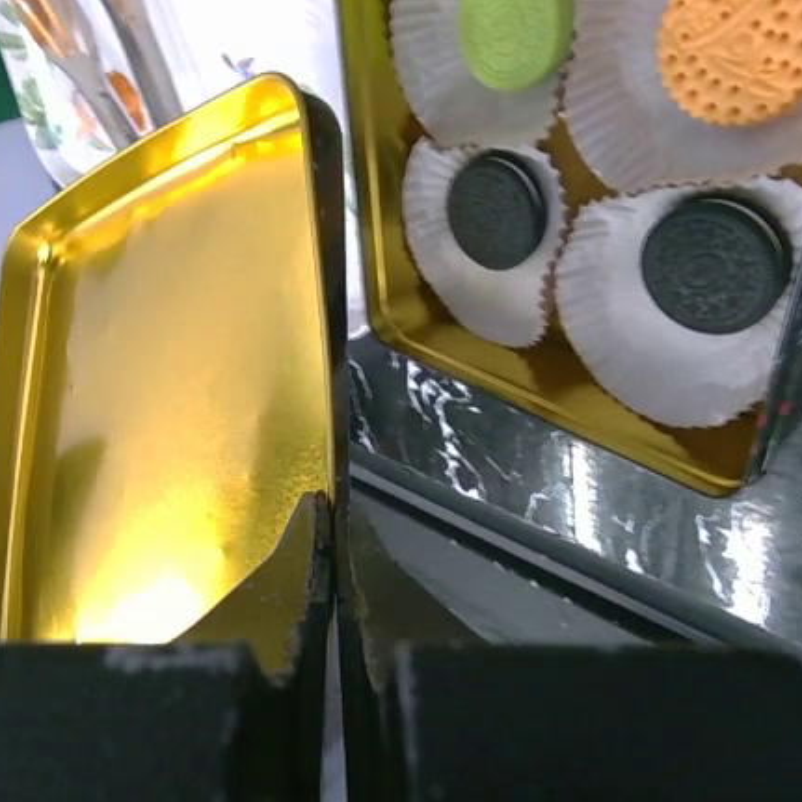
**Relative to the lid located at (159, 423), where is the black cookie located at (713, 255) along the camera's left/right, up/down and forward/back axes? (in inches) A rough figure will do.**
7 inches to the right, 2 inches up, 0 inches forward

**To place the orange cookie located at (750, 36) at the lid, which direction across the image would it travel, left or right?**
left

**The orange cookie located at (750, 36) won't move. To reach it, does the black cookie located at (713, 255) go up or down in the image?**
up

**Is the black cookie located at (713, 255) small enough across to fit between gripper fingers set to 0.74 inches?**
no

